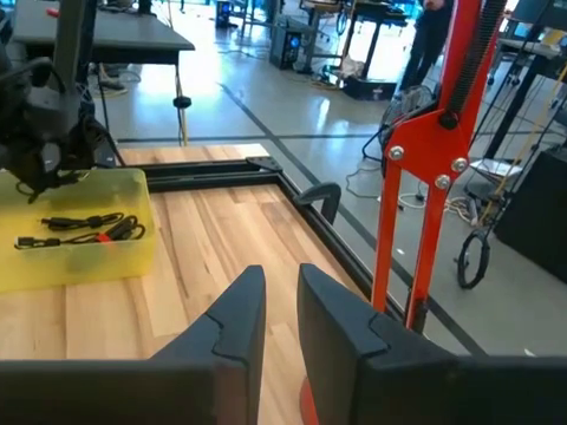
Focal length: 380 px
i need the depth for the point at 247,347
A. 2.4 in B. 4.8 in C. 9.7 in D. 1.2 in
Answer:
A
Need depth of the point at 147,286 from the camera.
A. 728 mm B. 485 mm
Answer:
B
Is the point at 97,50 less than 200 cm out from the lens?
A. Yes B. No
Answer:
A
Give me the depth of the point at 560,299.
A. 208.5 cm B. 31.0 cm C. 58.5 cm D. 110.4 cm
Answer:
A
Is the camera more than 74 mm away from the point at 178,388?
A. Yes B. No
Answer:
B
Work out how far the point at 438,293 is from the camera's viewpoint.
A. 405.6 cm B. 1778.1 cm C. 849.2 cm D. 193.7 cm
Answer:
D
